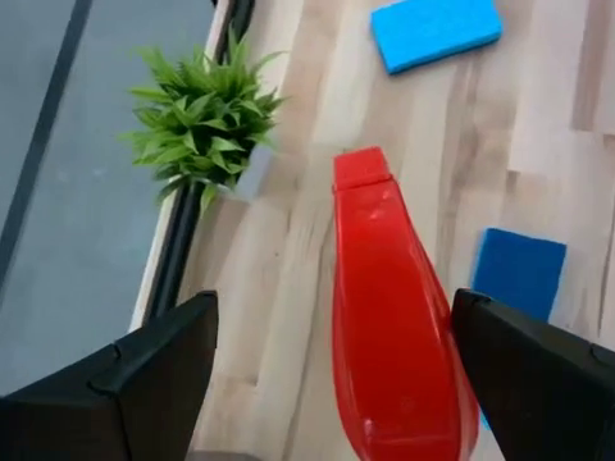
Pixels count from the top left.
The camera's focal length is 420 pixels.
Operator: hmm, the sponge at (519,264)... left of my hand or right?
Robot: The answer is right.
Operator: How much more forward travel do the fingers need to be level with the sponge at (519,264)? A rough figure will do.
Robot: That'd be 8 in.
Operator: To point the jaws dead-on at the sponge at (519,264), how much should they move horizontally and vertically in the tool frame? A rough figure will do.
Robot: Move 6 in right and 3 in down.
